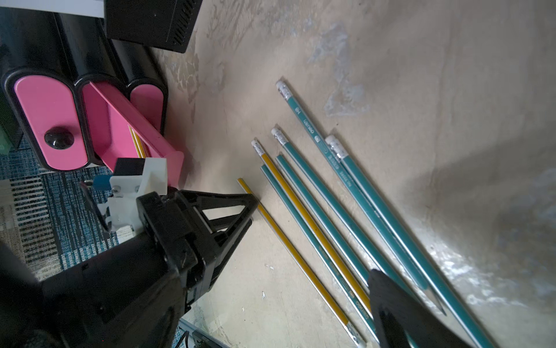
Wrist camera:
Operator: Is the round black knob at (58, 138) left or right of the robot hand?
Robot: Left, I think.
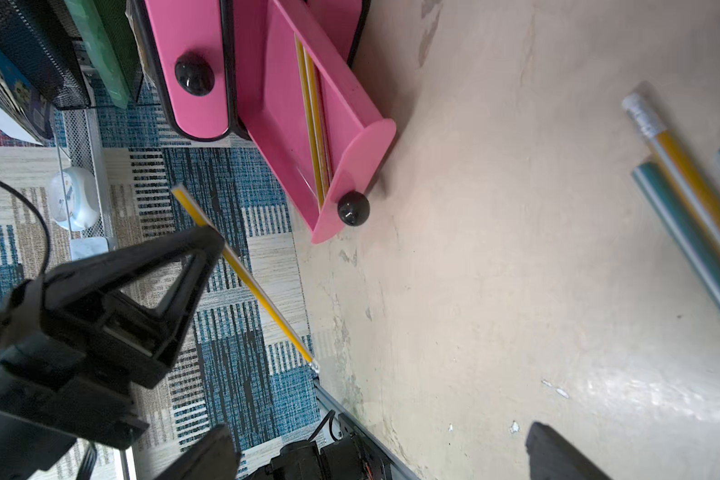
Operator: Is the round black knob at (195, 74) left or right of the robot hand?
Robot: Left, I think.
